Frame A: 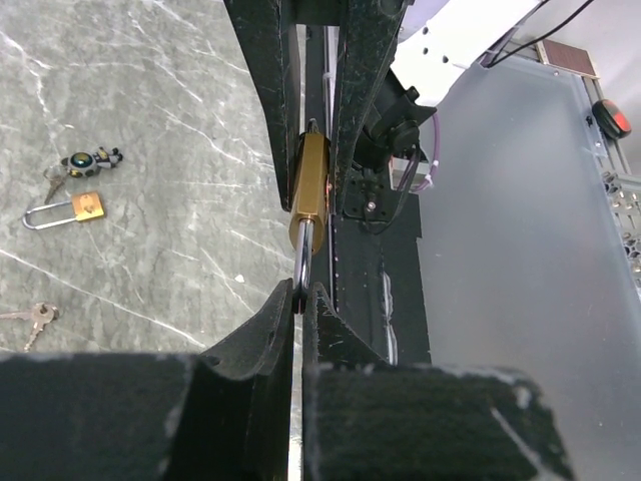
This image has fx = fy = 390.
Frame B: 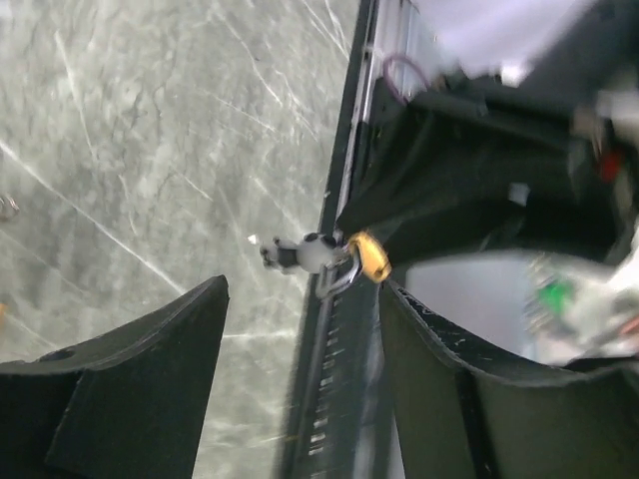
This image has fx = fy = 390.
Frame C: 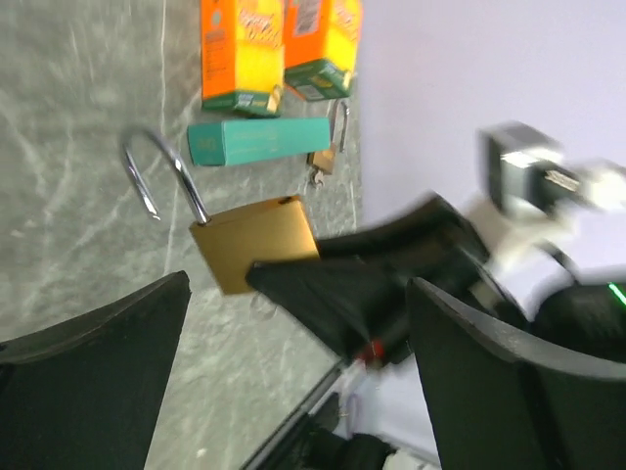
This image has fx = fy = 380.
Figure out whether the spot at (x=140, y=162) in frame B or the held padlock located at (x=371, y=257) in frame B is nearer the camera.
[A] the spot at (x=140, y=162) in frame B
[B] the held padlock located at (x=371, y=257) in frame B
B
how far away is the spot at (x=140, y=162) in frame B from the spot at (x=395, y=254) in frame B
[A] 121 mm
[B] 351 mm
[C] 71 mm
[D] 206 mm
D
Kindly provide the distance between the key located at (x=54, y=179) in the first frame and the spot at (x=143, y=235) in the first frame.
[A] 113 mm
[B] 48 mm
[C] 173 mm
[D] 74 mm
A
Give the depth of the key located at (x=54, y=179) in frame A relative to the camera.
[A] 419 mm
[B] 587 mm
A
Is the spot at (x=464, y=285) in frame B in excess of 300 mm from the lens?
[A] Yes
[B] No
A
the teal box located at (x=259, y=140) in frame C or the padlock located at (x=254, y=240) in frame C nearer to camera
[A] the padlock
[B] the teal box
A
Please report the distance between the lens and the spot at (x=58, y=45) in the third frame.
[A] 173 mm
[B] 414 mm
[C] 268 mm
C
